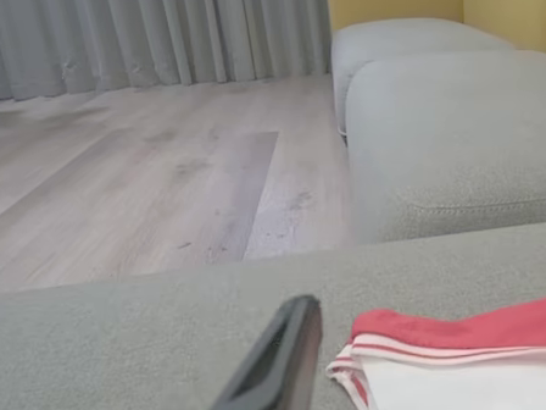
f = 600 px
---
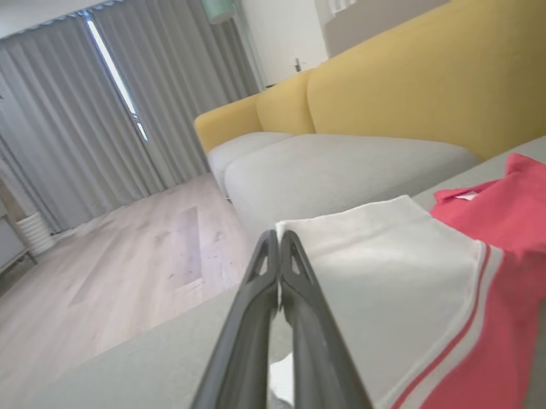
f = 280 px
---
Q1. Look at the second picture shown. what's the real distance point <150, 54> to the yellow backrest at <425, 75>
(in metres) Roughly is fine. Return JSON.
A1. {"estimate_m": 3.2}

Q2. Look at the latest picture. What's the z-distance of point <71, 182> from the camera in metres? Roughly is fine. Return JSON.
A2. {"estimate_m": 3.2}

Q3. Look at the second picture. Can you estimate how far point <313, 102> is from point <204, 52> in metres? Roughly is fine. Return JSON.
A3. {"estimate_m": 2.3}

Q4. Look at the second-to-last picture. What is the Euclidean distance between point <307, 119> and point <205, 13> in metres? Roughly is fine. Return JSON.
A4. {"estimate_m": 1.4}

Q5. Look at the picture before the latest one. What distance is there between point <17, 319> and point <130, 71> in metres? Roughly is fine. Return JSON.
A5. {"estimate_m": 3.5}

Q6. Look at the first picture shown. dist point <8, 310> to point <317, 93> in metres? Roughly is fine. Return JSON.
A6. {"estimate_m": 2.7}

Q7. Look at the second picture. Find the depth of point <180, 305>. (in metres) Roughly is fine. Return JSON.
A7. {"estimate_m": 1.1}

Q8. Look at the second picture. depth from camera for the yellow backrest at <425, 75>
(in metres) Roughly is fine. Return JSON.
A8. {"estimate_m": 0.8}

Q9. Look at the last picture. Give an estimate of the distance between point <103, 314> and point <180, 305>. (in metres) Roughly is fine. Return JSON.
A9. {"estimate_m": 0.4}

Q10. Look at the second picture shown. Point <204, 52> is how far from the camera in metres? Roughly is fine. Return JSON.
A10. {"estimate_m": 3.2}

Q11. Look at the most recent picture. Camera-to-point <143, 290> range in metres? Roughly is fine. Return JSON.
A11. {"estimate_m": 1.3}

